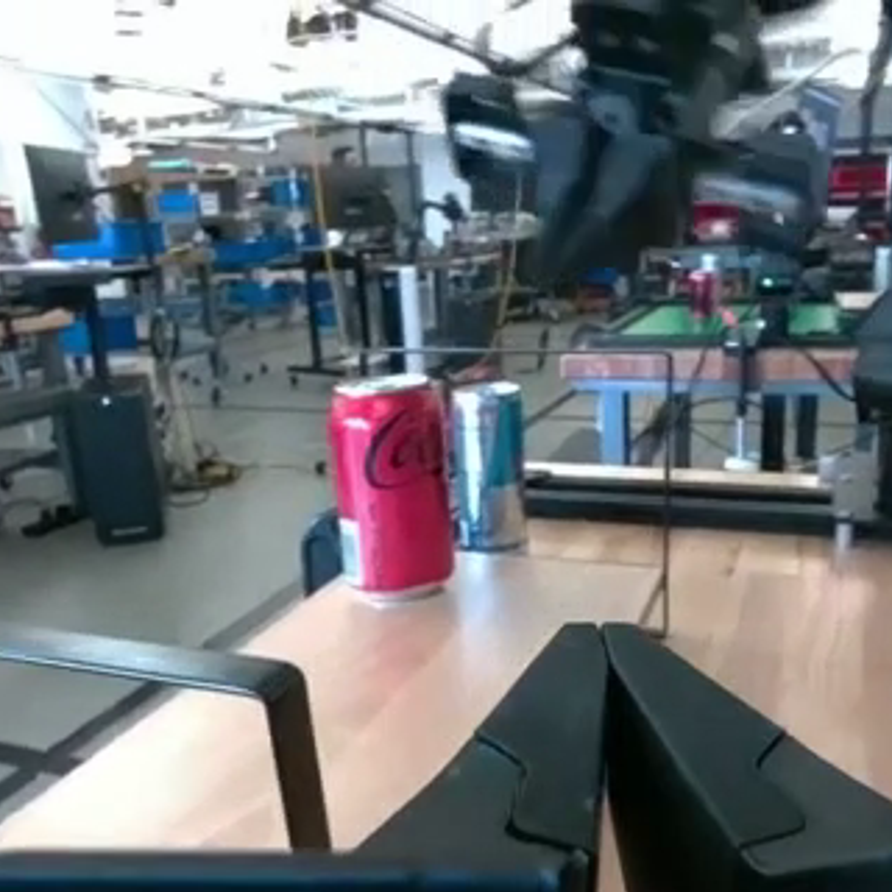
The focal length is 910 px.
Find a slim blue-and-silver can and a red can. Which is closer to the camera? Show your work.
Slim blue-and-silver can: pixel (489, 402), depth ~ 67.2 cm
Red can: pixel (388, 436), depth ~ 49.9 cm
Depths: 49.9 < 67.2
Closer to the camera: red can
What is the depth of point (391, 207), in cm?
444.0
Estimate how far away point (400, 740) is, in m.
0.39
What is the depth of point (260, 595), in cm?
294.1
